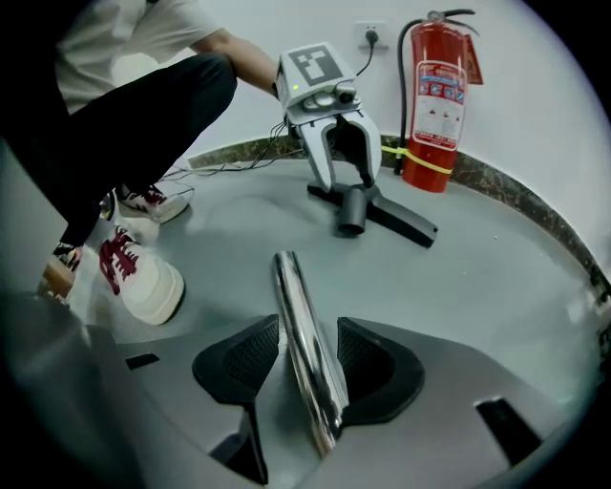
[request] what's the real distance the wand near (302, 334) to the surface at (300, 374)
Give it in centimetres.
[reply] 3.6 centimetres.
[request] Depth estimate for the wand near (302, 334), please. Give it in centimetres.
[reply] 11.0 centimetres.
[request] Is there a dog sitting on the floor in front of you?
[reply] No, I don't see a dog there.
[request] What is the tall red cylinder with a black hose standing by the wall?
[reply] It is a fire extinguisher.
[request] i need the depth for the surface at (386, 134)
Give it in centimetres.
[reply] 35.2 centimetres.
[request] I'd like to know the distance between the surface at (410, 277) and the surface at (268, 286). Give it in centimetres.
[reply] 18.7 centimetres.
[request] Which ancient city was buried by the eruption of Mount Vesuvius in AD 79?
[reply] Pompeii was buried by the eruption of Mount Vesuvius in AD 79.
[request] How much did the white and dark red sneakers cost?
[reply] I can't tell from the photo.
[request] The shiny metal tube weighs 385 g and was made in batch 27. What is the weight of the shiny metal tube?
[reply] 385 g.
